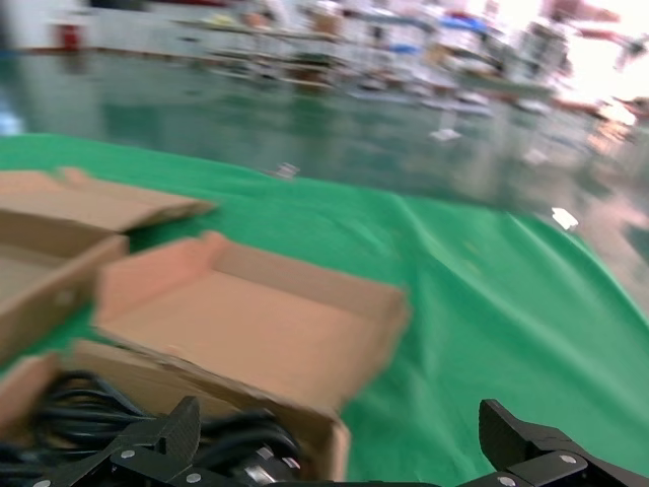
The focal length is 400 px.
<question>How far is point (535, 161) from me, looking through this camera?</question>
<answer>330.4 centimeters.</answer>
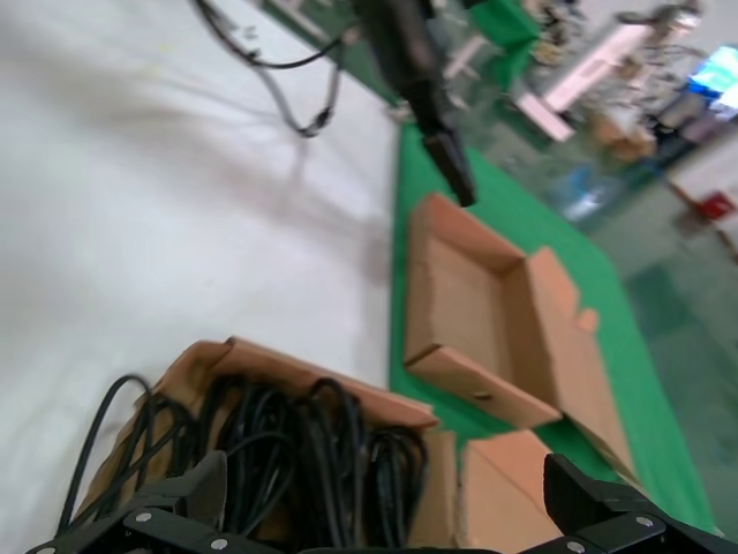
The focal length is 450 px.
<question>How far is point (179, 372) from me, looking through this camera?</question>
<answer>29.6 centimeters.</answer>
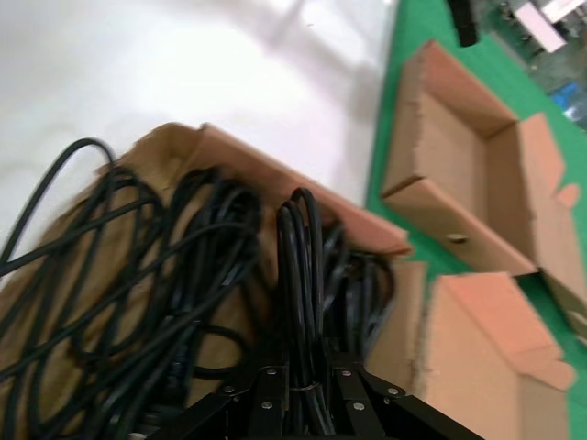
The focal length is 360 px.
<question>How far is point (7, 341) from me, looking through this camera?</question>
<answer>16.9 centimeters.</answer>
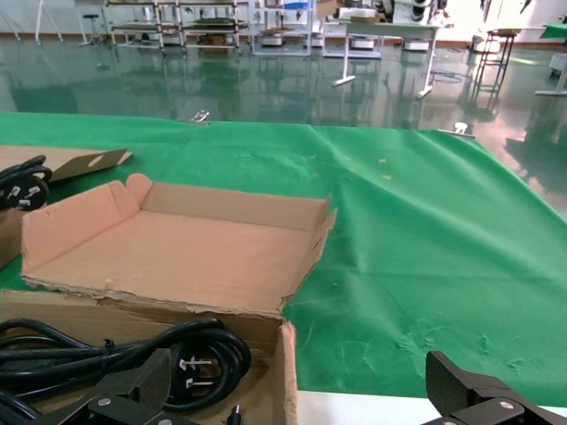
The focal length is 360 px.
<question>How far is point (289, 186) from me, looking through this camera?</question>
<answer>50.8 centimeters.</answer>
